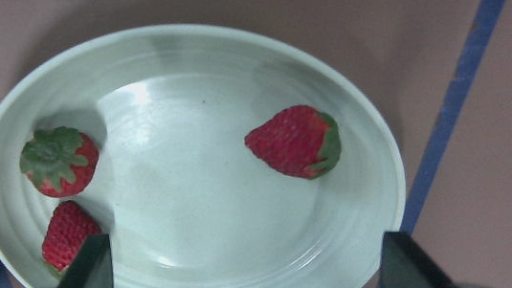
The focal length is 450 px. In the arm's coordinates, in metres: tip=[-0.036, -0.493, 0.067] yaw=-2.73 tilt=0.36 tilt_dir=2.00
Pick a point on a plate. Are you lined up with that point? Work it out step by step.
Plate: pixel (234, 252)
Going straight down, the gripper lands at: (239, 148)
Gap right in the image ≈ -0.003 m
Gap up in the image ≈ -0.071 m
Image right, in the arm's axes = (cos(yaw), sin(yaw)) = (cos(-2.73), sin(-2.73)) = (-0.916, -0.400)
Image up, in the arm's axes = (-sin(yaw), cos(yaw)) = (0.400, -0.916)
Move = gap right × image right + gap up × image up = -0.003 × (-0.916, -0.400) + (-0.071) × (0.400, -0.916) = (-0.026, 0.066) m
Goal = tip + move = (-0.036, -0.493) + (-0.026, 0.066) = (-0.062, -0.427) m
Length of the move = √((-0.026)² + 0.066²) = 0.071 m
Lined up (within 0.02 m)? 0.071 ≥ 0.02, so no
